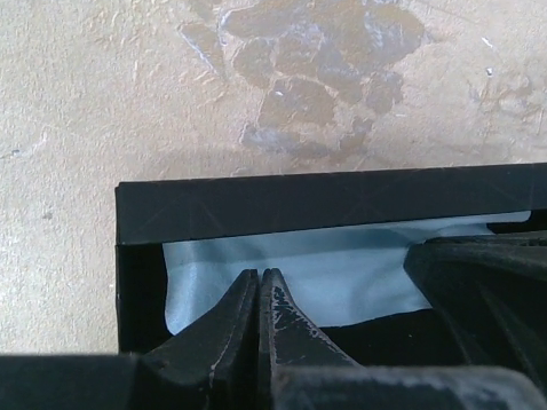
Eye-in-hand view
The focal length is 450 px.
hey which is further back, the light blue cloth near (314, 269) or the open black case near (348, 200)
The light blue cloth
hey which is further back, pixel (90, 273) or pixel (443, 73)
Pixel (443, 73)
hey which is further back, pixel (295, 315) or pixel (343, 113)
Pixel (343, 113)
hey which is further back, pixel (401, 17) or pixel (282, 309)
Pixel (401, 17)
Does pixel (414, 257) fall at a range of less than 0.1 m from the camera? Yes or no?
No
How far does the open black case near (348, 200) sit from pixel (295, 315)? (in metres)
0.047 m
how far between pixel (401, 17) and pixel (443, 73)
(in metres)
0.029 m
